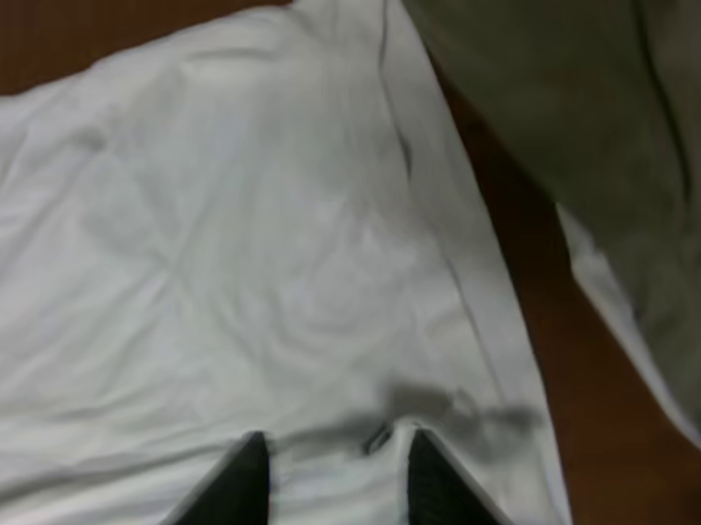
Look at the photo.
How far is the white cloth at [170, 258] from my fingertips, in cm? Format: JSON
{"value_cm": 22.8}
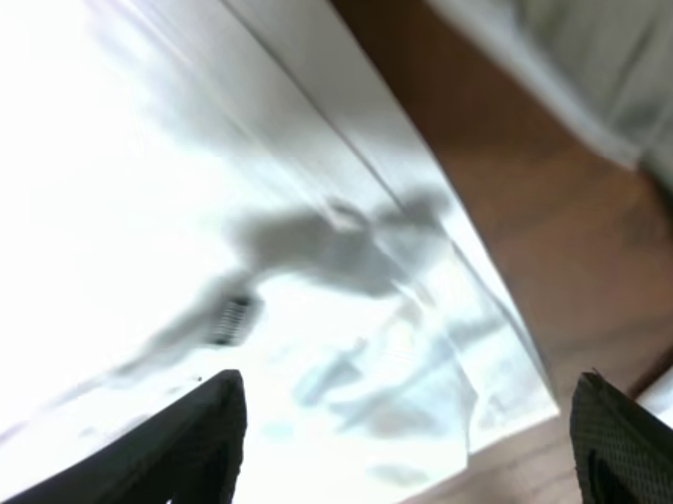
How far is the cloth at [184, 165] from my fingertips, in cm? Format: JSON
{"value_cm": 13.2}
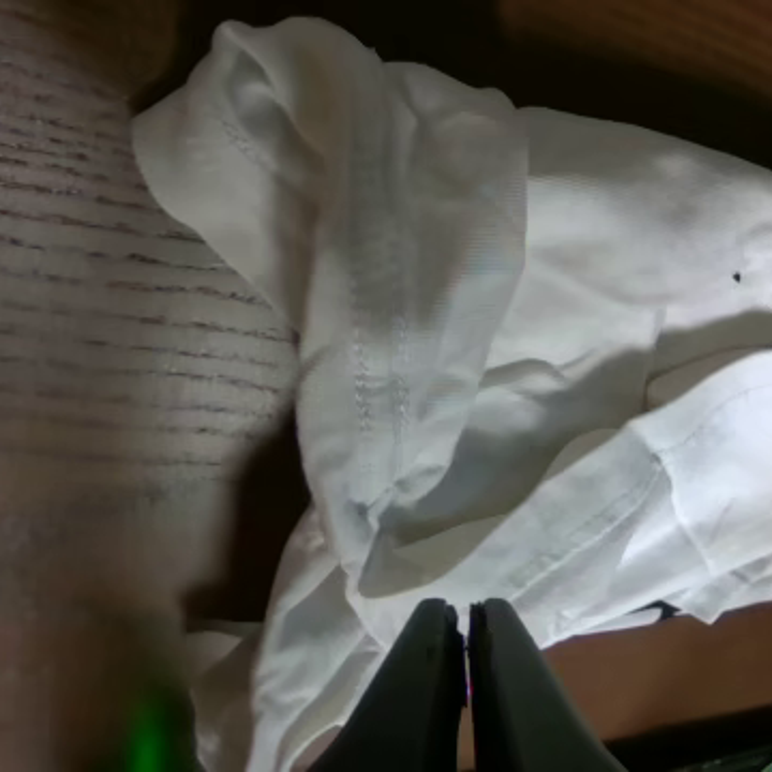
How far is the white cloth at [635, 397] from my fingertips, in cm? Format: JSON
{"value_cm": 8.5}
